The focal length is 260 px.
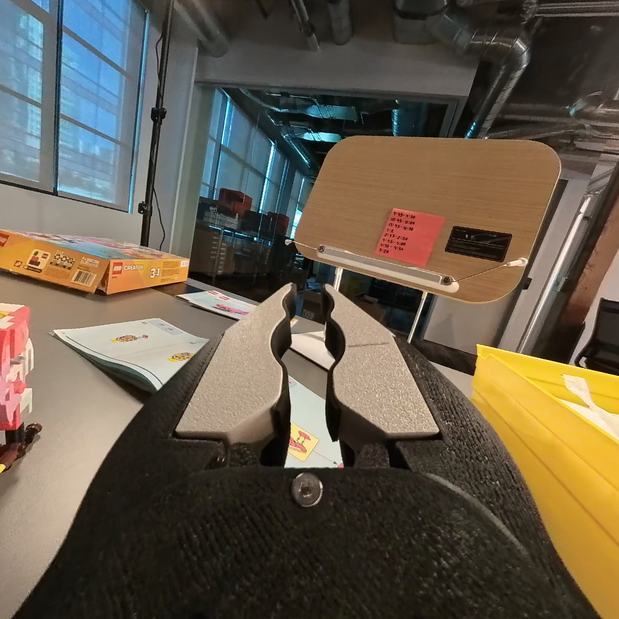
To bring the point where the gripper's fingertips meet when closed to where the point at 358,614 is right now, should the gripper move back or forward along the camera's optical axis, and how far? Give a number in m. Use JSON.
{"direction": "back", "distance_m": 0.116}

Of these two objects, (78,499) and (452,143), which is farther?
(452,143)

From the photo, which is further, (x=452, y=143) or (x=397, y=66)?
(x=397, y=66)

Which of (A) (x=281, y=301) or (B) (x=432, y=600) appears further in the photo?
(A) (x=281, y=301)

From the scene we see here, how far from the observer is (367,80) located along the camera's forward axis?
8.060ft

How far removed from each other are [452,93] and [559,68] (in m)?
1.159

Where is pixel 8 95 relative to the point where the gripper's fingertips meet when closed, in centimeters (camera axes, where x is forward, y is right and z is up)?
(189.7, -237.8, 167.5)

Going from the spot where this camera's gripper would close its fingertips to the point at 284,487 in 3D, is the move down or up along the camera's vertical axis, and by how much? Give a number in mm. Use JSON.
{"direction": "down", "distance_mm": 48}

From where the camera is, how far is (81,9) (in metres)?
2.287

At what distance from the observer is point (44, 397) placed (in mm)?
201

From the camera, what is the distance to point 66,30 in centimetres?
223.7

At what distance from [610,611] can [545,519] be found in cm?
5.1

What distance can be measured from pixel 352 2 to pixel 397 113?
1267mm

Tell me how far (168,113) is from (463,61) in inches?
120.45

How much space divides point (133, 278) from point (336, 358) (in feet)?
1.702

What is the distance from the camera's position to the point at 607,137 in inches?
107.56

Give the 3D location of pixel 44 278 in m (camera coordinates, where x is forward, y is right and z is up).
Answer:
(0.410, -0.419, 0.050)

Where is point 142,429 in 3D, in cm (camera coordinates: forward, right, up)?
(6.5, -4.2, -3.0)

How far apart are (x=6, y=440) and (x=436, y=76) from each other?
326.6cm

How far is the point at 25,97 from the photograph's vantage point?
2.139 metres

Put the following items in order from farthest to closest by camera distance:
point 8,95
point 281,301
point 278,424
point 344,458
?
1. point 8,95
2. point 344,458
3. point 281,301
4. point 278,424

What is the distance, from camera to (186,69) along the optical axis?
288.4 centimetres

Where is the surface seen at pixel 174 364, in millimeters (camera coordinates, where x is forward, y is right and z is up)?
(258, -135, -55)

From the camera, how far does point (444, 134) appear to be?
2852mm

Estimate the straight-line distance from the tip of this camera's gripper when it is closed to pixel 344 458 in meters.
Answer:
0.152

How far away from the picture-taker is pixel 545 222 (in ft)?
10.769

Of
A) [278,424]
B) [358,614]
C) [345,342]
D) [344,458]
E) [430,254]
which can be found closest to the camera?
[358,614]
